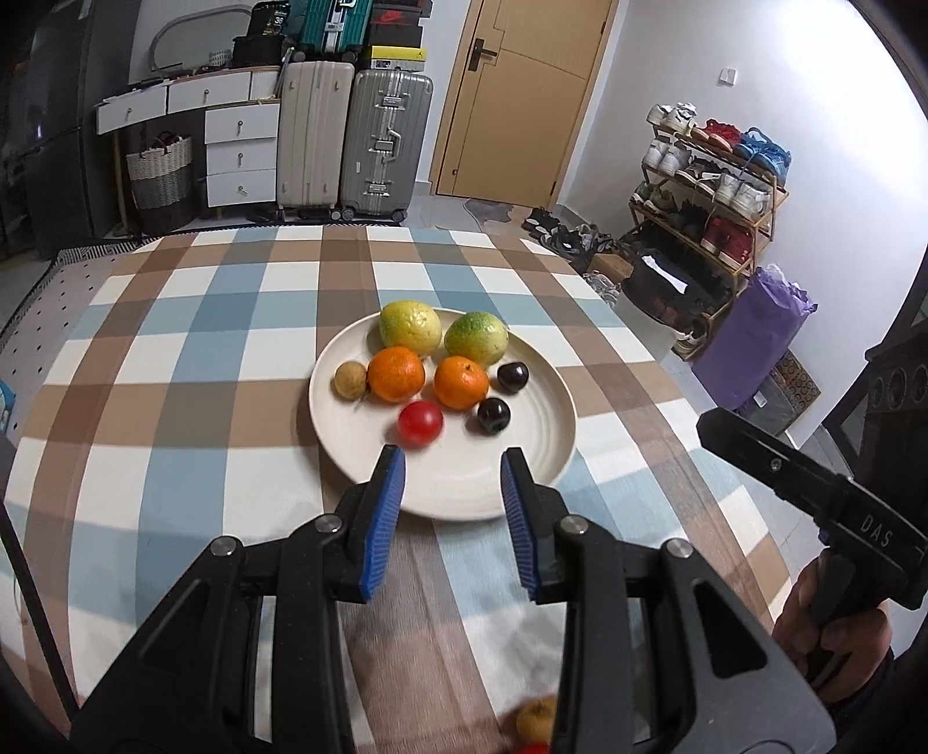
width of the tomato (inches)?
1.3
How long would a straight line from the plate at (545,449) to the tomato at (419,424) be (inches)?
3.9
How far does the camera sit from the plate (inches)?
10.1
